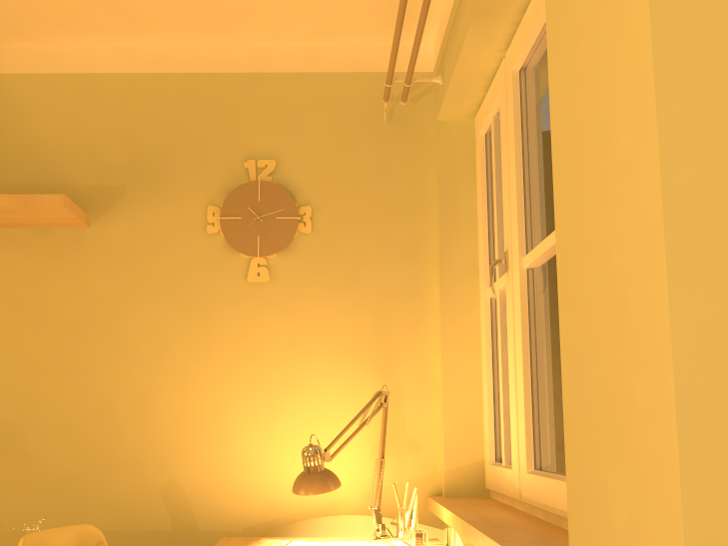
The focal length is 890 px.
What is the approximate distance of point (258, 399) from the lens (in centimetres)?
293

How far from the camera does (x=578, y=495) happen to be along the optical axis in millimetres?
1341

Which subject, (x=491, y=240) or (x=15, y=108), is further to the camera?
(x=15, y=108)

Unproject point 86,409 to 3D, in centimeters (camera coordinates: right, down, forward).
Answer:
(-92, 46, 290)

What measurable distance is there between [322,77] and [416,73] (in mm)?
336

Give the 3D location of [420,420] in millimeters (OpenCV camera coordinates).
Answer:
(187, 489, 2940)

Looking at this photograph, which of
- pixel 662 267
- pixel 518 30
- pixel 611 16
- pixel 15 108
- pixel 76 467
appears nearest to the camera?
pixel 662 267

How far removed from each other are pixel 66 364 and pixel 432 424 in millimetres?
1241

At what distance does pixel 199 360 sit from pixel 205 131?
0.80 m

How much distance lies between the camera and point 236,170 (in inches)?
121

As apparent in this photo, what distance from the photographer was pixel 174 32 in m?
3.02

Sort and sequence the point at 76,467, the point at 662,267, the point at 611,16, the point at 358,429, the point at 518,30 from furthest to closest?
the point at 76,467 > the point at 358,429 > the point at 518,30 > the point at 611,16 > the point at 662,267

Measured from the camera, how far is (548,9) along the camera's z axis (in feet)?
5.00

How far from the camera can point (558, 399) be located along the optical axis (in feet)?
6.73

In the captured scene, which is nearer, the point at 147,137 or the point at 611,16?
the point at 611,16

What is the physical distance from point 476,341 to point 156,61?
149 cm

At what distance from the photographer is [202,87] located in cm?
311

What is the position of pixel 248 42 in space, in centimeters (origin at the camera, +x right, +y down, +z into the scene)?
(-41, -81, 312)

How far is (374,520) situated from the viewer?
273cm

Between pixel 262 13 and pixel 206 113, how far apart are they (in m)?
0.41

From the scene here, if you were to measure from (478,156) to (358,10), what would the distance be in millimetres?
619

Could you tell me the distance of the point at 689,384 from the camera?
0.98 m

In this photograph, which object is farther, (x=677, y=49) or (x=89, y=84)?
(x=89, y=84)
